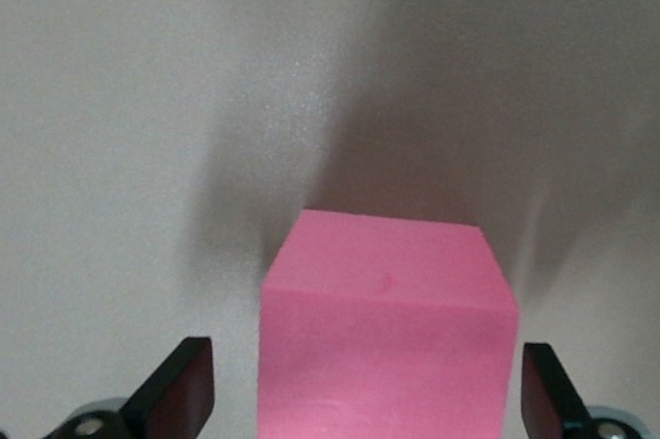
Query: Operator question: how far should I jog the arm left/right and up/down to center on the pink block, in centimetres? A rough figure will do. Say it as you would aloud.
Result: Right by one centimetre, up by three centimetres.
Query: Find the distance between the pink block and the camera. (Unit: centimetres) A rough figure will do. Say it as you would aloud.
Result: Twelve centimetres.
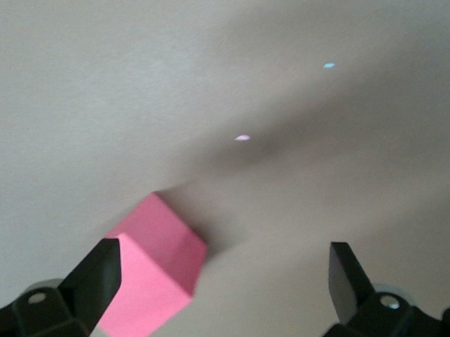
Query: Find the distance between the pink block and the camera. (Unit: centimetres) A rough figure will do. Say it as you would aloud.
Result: Twenty-two centimetres.
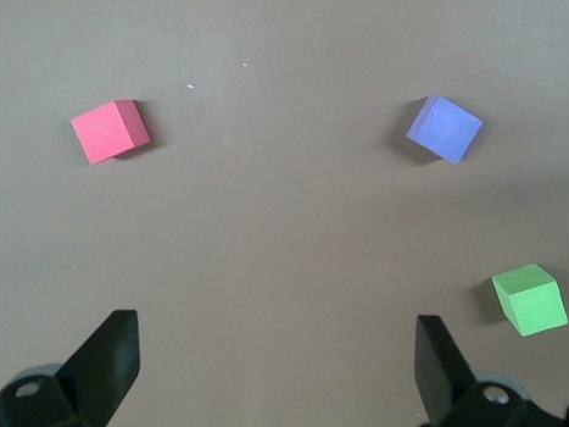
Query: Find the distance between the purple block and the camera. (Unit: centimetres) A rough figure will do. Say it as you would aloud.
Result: Fifty-six centimetres.
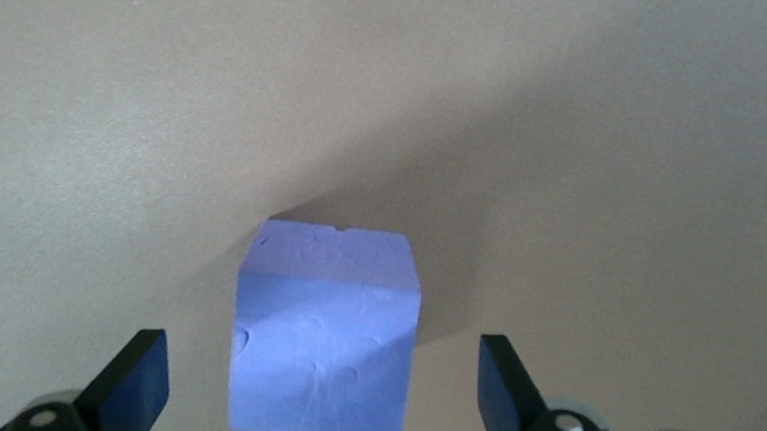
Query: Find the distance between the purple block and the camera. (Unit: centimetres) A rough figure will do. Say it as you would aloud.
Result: Seventeen centimetres.
